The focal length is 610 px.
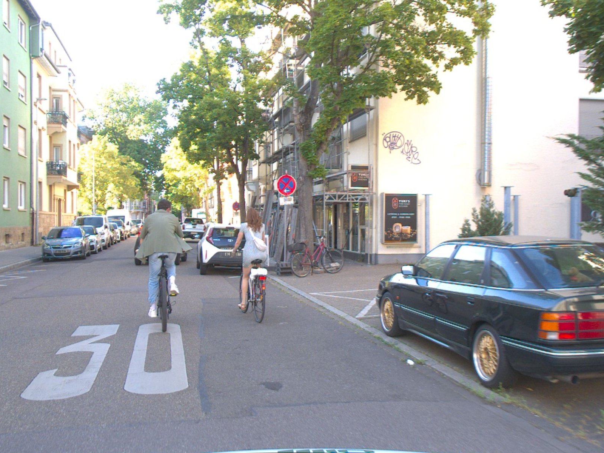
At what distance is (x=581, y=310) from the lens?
5.24 meters

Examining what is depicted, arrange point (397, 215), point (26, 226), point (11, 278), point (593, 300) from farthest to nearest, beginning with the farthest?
point (26, 226) → point (397, 215) → point (11, 278) → point (593, 300)

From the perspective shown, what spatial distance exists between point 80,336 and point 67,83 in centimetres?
3986

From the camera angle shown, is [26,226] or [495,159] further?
[26,226]

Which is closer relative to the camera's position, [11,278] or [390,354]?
[390,354]

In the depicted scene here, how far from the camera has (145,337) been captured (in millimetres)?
8086

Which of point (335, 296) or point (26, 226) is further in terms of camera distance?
point (26, 226)

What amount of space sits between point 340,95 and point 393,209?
4237 millimetres

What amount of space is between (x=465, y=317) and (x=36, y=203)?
36.5 m

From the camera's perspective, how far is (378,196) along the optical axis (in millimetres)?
20535

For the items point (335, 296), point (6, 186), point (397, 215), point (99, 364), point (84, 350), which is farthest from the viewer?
point (6, 186)

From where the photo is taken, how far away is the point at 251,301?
10.2 m

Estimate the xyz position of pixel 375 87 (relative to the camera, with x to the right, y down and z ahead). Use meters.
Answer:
(1.96, -3.55, 16.27)

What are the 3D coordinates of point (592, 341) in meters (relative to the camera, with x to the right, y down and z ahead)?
(2.46, 0.92, 5.19)

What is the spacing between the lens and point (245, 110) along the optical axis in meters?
31.3

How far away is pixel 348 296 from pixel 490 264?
670 centimetres

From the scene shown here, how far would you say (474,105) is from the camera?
21090 mm

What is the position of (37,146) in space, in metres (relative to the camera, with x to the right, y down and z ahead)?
(-16.62, -4.78, 38.11)

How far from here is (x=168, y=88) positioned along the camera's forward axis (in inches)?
1329

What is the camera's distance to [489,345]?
6104 millimetres

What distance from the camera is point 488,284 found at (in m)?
6.19

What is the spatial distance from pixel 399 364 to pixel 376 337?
1.55 metres

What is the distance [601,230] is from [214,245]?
11.1 metres
